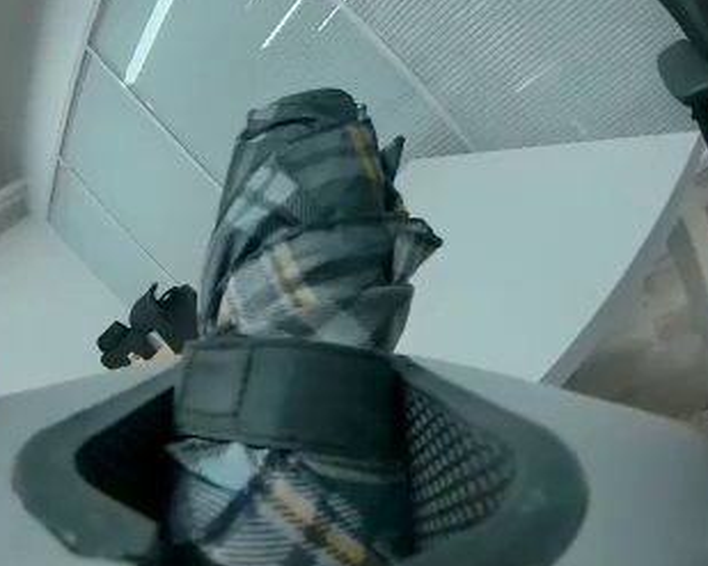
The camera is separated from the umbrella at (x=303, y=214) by 3.9 inches.
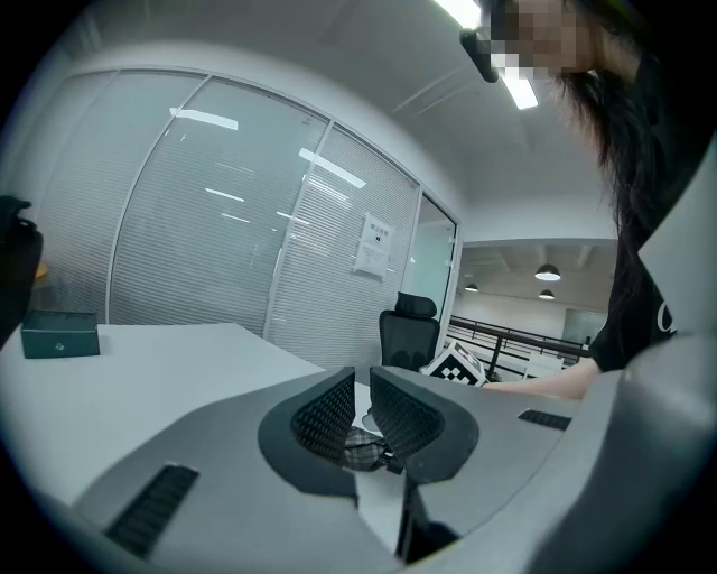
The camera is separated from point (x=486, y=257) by 156.9 inches.
